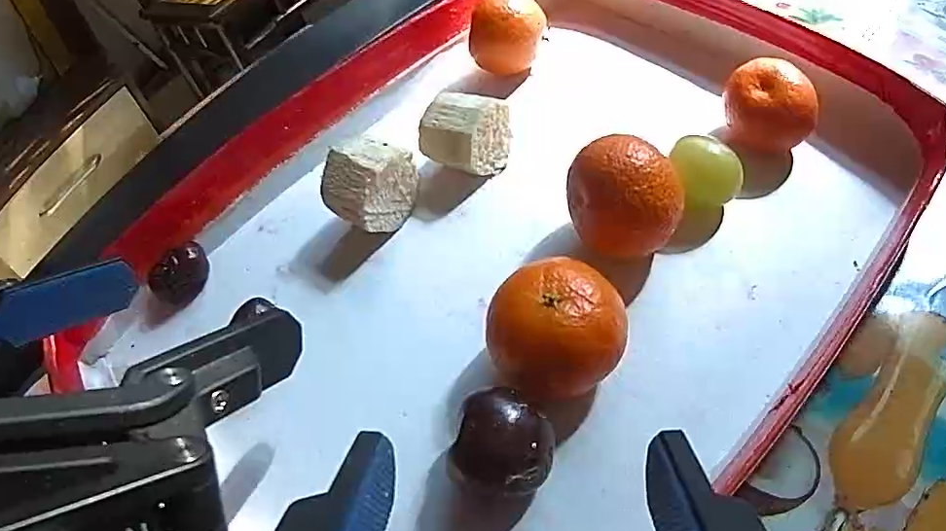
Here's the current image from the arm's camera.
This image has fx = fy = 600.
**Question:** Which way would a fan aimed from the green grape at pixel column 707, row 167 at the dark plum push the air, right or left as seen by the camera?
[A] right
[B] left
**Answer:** B

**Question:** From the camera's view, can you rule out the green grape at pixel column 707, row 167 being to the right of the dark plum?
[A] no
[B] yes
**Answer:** A

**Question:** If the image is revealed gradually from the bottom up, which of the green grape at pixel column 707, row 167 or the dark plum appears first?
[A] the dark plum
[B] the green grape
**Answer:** A

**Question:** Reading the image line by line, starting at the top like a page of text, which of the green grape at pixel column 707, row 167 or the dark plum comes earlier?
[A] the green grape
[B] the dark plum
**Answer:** A

